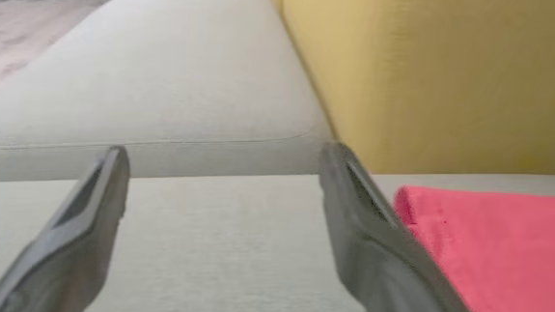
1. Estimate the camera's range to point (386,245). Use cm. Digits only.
8.3
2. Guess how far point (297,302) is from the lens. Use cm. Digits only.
30.7
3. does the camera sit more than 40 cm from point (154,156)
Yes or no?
yes
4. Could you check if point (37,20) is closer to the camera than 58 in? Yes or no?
no
